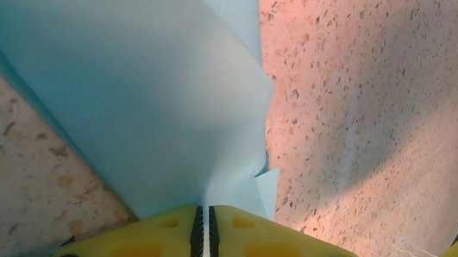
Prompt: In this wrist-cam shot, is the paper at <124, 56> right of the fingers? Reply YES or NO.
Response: NO

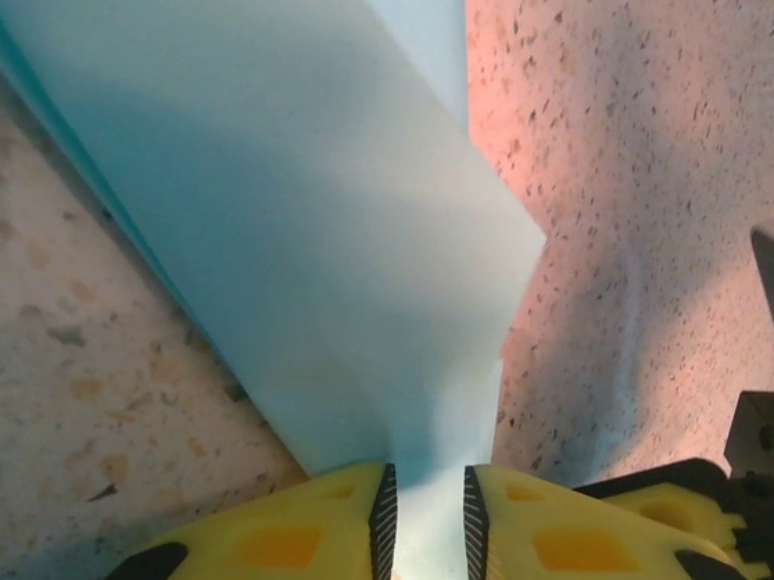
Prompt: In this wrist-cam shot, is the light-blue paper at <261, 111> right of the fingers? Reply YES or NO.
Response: NO

